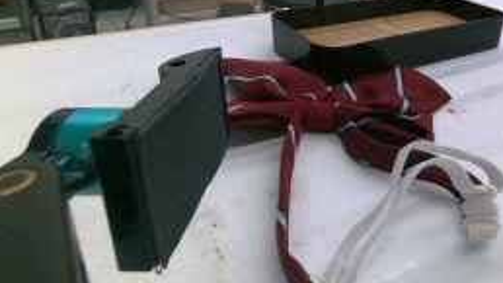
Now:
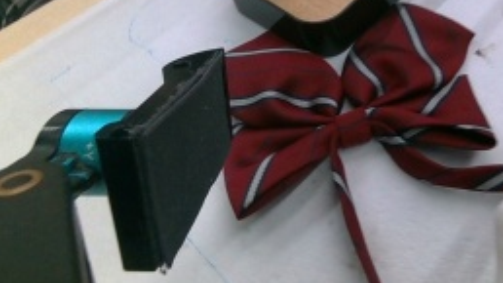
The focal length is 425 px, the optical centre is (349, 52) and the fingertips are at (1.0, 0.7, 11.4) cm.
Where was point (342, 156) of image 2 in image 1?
[304, 135]
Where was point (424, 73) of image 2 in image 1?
[394, 97]
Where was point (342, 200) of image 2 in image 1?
[284, 146]
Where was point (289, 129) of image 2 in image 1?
[271, 102]
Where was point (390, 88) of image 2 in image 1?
[363, 99]
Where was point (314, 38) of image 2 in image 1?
[320, 69]
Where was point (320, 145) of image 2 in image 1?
[289, 109]
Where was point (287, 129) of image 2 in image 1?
[270, 102]
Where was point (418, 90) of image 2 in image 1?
[384, 105]
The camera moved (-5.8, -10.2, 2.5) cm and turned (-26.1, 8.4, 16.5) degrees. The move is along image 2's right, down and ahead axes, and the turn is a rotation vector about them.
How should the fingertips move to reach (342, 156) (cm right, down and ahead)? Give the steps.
Match in image 1: (304, 135)
Lens distortion: small
Without the rotation = (304, 135) rotated by (26.1, -8.4, -16.5) degrees = (236, -41)
Disparity in y = -41 − 156 = -197 px
Pixels from centre = -41 − 52 = -93 px
Depth = (focal length × move down − pixels from centre × move ahead) ÷ disparity = (425 × (-10.2) − (-93) × 2.5) ÷ (-197) = (-4335 − (-232.5)) ÷ (-197) = -4102.5 ÷ (-197) = 20.8 cm
Right of the camera = (x − centre x) × depth ÷ focal length = (342 − 349) × 20.8 ÷ 425 = -0.3 cm
Down from the camera = (y − centre y) × depth ÷ focal length = (156 − 52) × 20.8 ÷ 425 = 5.1 cm
Offset = (right, down, depth) − fingertips = (-0.3, 5.1, 20.8) − (1.0, 0.7, 11.4) = (-1.3, 4.4, 9.4) cm
Would closing now pinch that exact spot? no
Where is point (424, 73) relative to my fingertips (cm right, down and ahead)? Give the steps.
Match in image 1: (394, 97)
Lens distortion: small
Without the rotation = (394, 97) rotated by (26.1, -8.4, -16.5) degrees = (314, -107)
Disparity in y = -107 − 73 = -180 px
Pixels from centre = -107 − 52 = -159 px
Depth = (focal length × move down − pixels from centre × move ahead) ÷ disparity = (425 × (-10.2) − (-159) × 2.5) ÷ (-180) = (-4335 − (-397.5)) ÷ (-180) = -3937.5 ÷ (-180) = 21.9 cm
Right of the camera = (x − centre x) × depth ÷ focal length = (424 − 349) × 21.9 ÷ 425 = 3.9 cm
Down from the camera = (y − centre y) × depth ÷ focal length = (73 − 52) × 21.9 ÷ 425 = 1.1 cm
Offset = (right, down, depth) − fingertips = (3.9, 1.1, 21.9) − (1.0, 0.7, 11.4) = (2.9, 0.4, 10.5) cm
Would closing now pinch that exact spot? no
